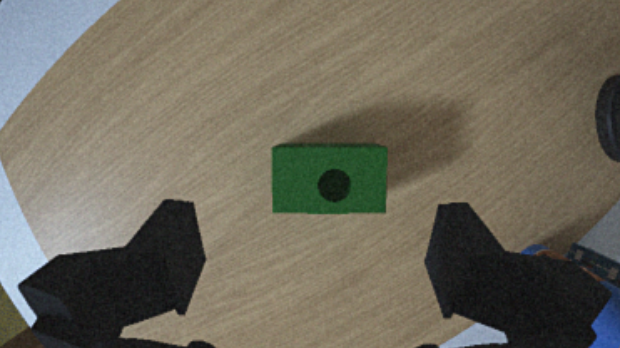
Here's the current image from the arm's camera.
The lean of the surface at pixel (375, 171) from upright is 90 deg.
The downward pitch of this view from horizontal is 82 deg.
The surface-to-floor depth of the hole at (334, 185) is 0.017 m.
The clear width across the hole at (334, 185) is 0.020 m.
